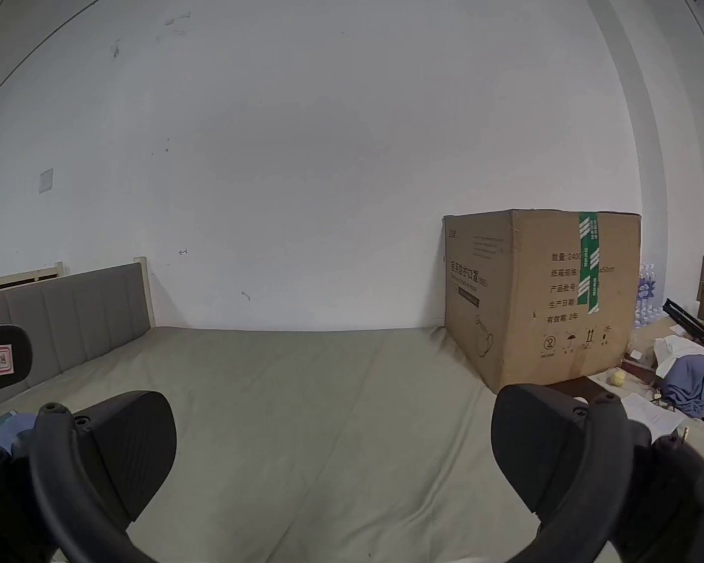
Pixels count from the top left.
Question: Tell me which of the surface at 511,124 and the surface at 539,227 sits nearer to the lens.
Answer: the surface at 539,227

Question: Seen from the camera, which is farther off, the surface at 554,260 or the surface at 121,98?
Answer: the surface at 121,98

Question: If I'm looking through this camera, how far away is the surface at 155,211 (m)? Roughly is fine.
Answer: 1.23 m

